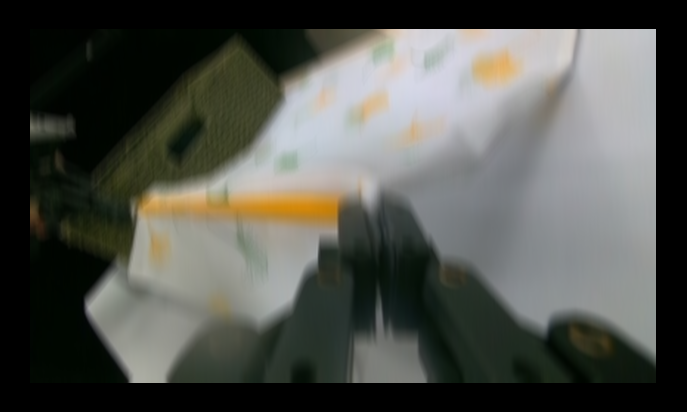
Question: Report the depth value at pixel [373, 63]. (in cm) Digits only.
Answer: 43.6

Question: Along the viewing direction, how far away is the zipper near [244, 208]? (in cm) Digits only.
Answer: 19.7

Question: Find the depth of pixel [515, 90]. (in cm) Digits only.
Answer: 23.8

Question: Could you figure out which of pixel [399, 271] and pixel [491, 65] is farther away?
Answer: pixel [491, 65]

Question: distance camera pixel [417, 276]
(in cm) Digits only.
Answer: 7.9

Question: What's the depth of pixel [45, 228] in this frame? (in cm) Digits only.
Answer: 36.9

